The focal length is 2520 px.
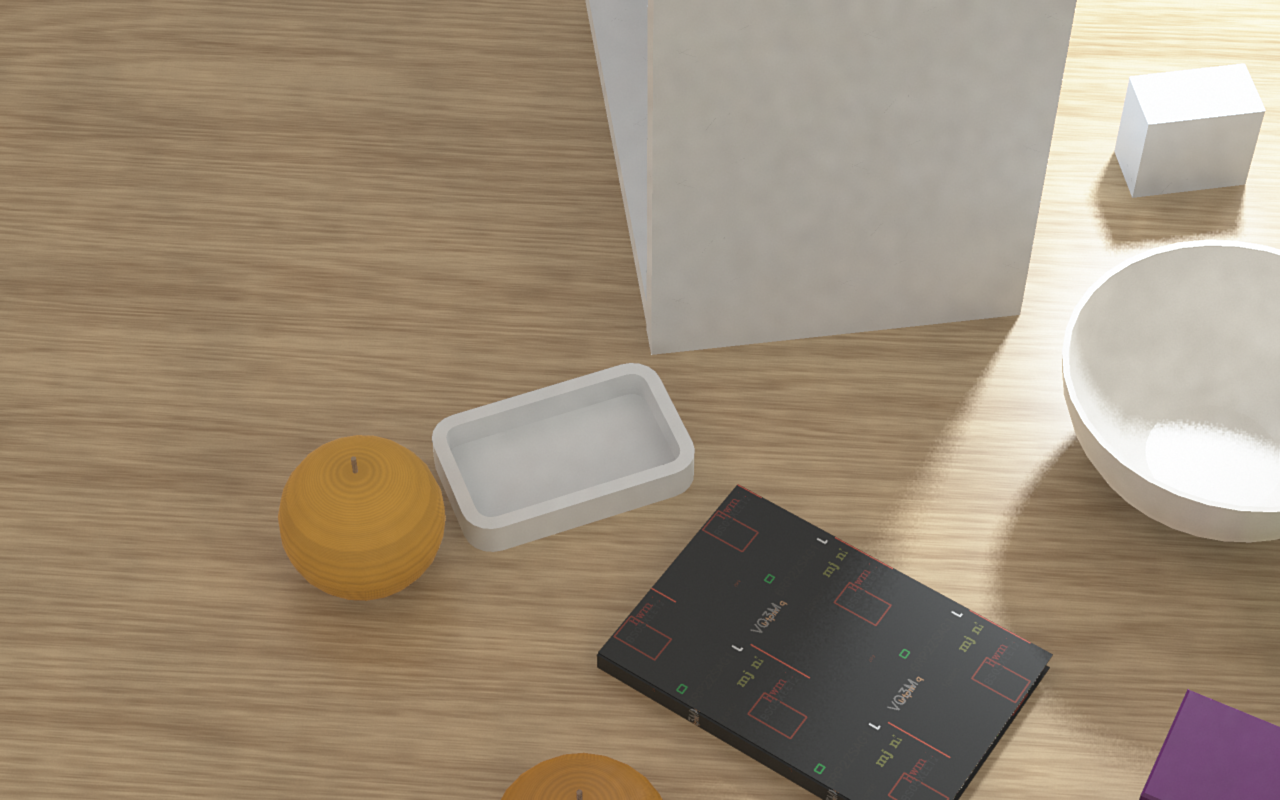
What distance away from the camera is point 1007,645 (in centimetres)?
121.5

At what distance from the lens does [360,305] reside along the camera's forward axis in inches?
53.82

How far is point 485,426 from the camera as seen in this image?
4.264 ft

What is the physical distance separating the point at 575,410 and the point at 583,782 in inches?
10.82

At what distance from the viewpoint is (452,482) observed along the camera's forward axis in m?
1.267

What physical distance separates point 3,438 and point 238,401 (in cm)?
12.2

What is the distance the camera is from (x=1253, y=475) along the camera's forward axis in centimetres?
129.0

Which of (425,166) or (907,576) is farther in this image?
(425,166)

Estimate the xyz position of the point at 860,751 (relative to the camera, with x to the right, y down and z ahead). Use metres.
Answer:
(0.103, 0.164, 1.178)

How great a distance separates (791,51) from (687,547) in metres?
0.250

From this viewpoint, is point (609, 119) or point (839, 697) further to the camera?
point (609, 119)

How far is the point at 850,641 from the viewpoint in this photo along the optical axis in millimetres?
1216

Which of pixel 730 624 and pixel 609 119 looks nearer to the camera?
pixel 730 624

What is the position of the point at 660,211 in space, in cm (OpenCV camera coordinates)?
(1.0, -9.4, 125.9)

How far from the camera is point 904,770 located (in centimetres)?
117.1

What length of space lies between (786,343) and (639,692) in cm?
23.3

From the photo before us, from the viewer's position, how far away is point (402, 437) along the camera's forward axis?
131.0 cm
